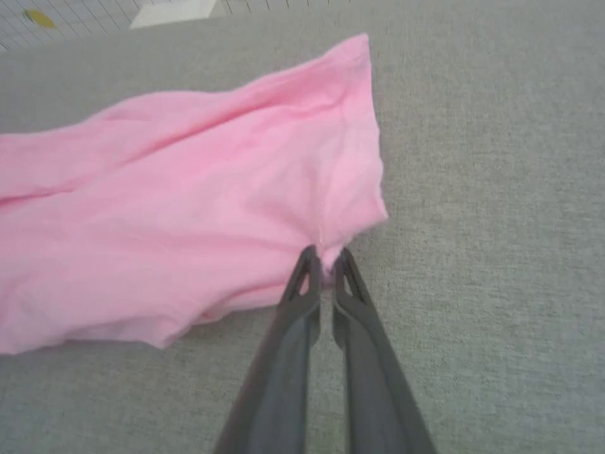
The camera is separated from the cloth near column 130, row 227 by 6.4 inches.
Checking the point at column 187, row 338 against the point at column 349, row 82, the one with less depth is the point at column 187, row 338.
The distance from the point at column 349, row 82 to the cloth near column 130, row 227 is 5.7 inches.
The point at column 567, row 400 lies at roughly 4.6 inches from the camera.
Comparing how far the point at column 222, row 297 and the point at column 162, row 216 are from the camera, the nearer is the point at column 222, row 297.
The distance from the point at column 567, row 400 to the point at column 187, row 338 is 6.6 inches.
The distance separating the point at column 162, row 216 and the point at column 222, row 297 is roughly 2.2 inches.
